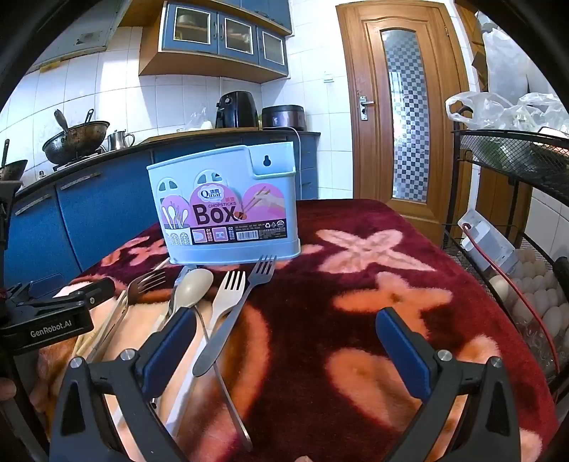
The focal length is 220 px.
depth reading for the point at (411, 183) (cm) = 126.1
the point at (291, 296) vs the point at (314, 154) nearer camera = point at (291, 296)
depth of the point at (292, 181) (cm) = 24.1
